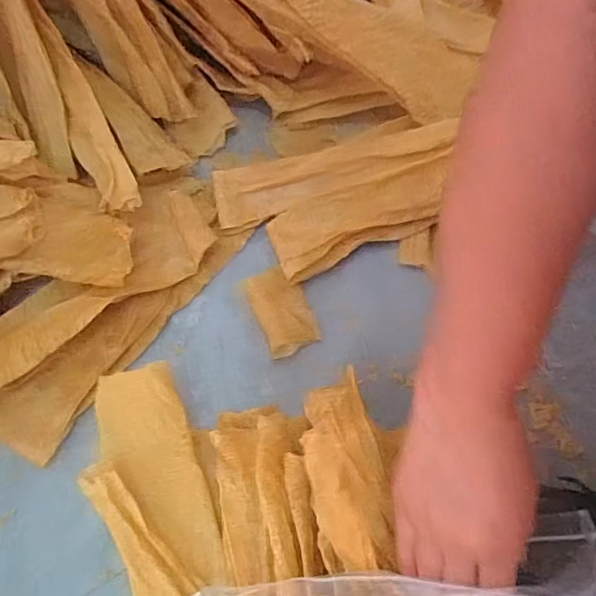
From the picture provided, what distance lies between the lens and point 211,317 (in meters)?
0.532

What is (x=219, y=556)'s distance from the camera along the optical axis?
41.3cm

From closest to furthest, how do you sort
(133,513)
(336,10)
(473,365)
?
1. (473,365)
2. (133,513)
3. (336,10)

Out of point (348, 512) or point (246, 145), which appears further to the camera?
point (246, 145)

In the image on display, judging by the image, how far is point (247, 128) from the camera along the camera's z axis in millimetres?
614

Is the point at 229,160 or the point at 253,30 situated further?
the point at 229,160

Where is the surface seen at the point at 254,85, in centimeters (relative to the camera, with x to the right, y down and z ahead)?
(-4.9, -24.1, 59.9)

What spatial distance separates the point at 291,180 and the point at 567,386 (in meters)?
0.354

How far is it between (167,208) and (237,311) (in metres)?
0.131

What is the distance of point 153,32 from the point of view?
0.543 meters

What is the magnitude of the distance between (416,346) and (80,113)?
0.415 metres

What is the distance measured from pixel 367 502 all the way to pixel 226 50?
468 mm

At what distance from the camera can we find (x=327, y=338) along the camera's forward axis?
53.0 centimetres

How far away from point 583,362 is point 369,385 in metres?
0.226

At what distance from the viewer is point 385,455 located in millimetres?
405

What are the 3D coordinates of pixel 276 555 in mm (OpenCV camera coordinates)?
(-16, 189, 379)

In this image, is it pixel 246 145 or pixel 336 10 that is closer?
pixel 336 10

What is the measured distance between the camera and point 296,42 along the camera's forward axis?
1.718ft

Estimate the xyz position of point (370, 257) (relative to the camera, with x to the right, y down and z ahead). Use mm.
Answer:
(78, -43, 565)

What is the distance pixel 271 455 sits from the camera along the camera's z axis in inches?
16.41

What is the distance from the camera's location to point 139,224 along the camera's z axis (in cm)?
54.2

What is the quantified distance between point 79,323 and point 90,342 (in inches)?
1.43

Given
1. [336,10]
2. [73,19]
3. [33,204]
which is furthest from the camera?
[73,19]
